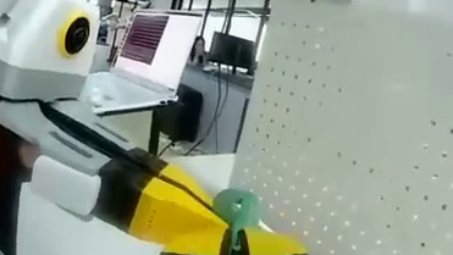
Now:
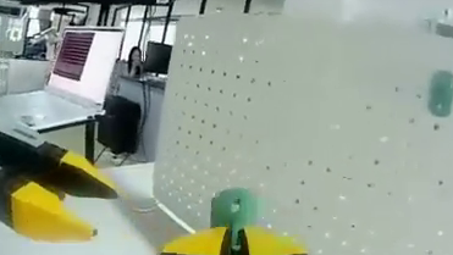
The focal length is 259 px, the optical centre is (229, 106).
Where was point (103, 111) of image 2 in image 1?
[175, 97]
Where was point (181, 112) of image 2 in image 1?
[274, 104]
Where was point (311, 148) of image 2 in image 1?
[421, 152]
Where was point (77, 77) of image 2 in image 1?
[148, 61]
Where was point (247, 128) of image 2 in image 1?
[352, 127]
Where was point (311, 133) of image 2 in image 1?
[422, 137]
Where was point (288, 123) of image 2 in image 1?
[399, 125]
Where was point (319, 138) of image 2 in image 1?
[429, 142]
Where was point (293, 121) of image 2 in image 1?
[404, 122]
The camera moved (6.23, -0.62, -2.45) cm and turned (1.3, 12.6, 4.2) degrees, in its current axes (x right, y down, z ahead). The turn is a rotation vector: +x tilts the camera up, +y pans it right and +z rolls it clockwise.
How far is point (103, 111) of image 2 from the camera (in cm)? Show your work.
Match in image 1: (175, 97)
Lens distortion: too large to triangulate
Depth ≈ 65.0 cm
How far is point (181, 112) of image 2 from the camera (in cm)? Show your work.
Match in image 1: (274, 104)
Lens distortion: small
Without the rotation = (274, 104) rotated by (-1.3, -12.6, -4.2) degrees = (217, 109)
Parallax in x = 217 - 181 = 36 px
Pixels from centre = 217 - 229 = -12 px
Depth = (focal length · move right - pixels from centre · move ahead) / parallax = (259 · 6.23 - (-12) · (-2.45)) / 36 = (1613.57 - 29.4) / 36 = 1584.17 / 36 = 44.0 cm
